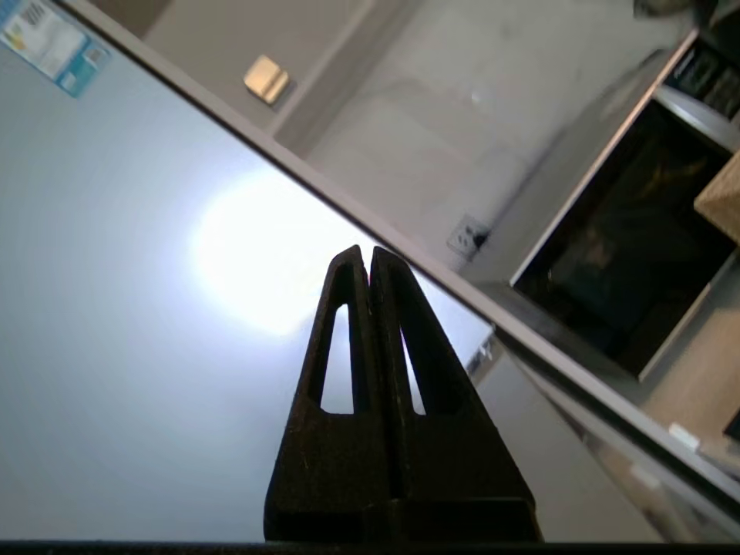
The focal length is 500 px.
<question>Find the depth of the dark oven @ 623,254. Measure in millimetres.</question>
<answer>Approx. 880 millimetres.</answer>
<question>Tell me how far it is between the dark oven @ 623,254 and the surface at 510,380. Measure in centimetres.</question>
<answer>Approx. 47.9 centimetres.</answer>
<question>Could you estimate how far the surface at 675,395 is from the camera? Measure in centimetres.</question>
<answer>Approx. 79.7 centimetres.</answer>
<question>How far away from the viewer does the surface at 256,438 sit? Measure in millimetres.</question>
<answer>Approx. 544 millimetres.</answer>
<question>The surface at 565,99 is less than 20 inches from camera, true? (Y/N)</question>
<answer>N.</answer>
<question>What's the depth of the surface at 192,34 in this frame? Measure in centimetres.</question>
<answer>Approx. 129.1 centimetres.</answer>
